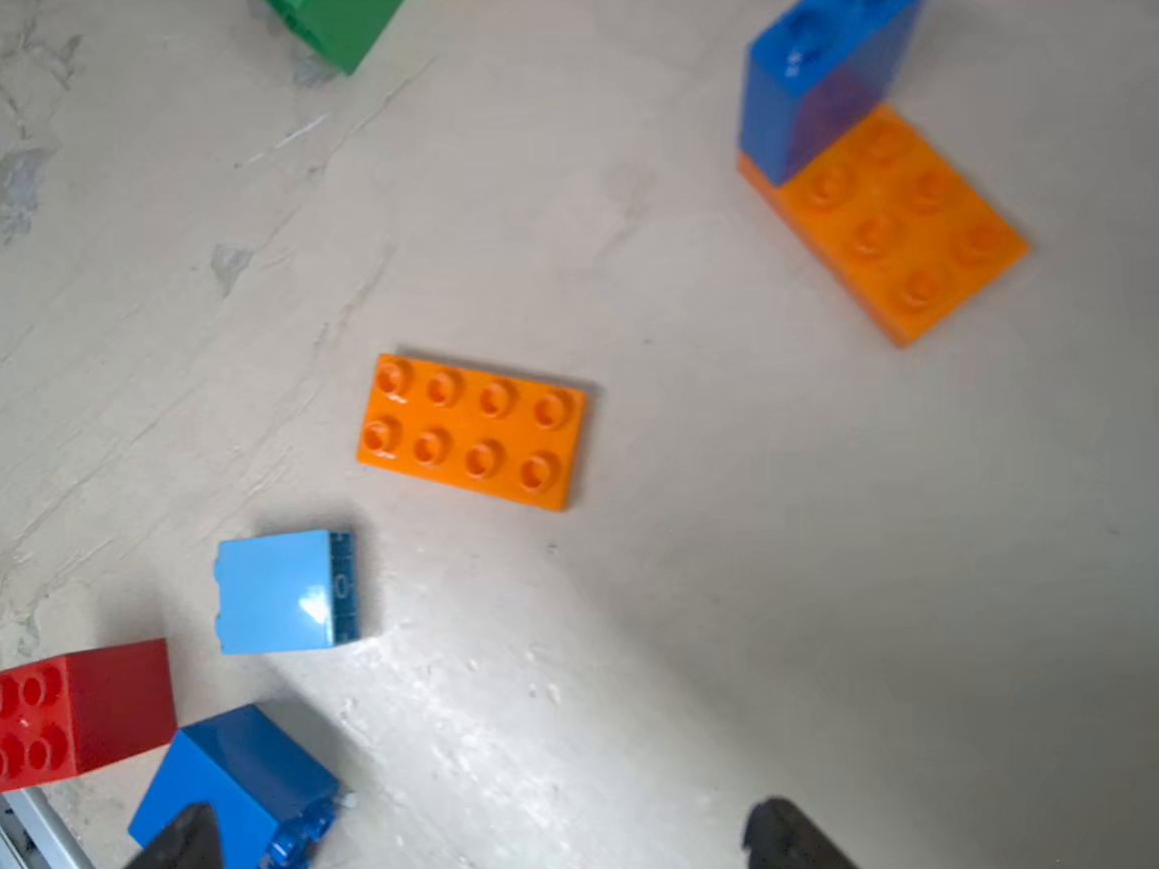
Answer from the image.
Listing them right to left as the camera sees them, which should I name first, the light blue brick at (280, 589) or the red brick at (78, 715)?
the light blue brick
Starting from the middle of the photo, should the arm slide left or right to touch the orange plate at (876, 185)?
right
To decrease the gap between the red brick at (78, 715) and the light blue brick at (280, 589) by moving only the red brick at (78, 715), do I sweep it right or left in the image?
right
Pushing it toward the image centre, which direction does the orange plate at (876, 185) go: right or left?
left
